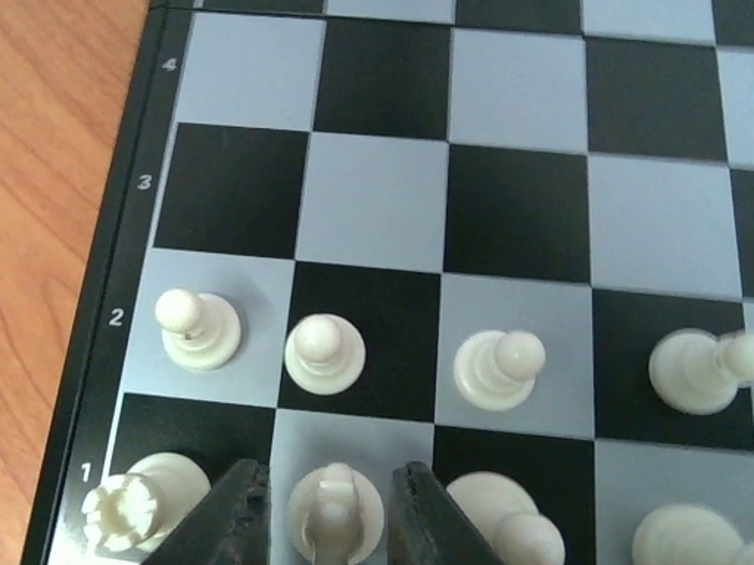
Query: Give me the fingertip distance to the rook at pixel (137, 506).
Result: about 3.1 cm
